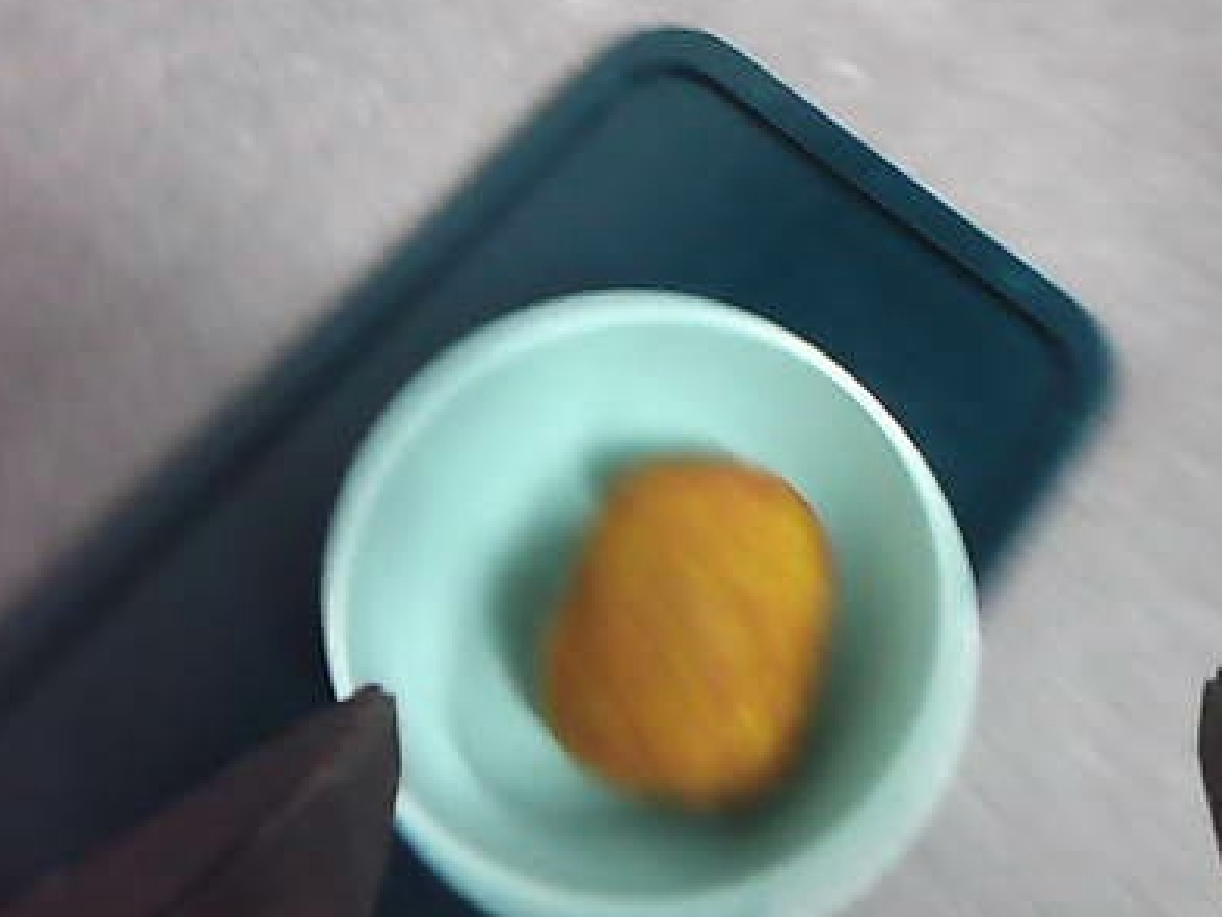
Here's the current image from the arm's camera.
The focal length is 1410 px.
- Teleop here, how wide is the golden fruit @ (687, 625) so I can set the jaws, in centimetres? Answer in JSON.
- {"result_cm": 5.6}
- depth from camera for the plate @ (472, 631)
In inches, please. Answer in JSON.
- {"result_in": 12.5}
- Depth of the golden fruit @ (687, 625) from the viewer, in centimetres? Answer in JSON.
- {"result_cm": 28.8}
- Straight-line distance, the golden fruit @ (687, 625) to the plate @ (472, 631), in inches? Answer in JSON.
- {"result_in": 2.3}
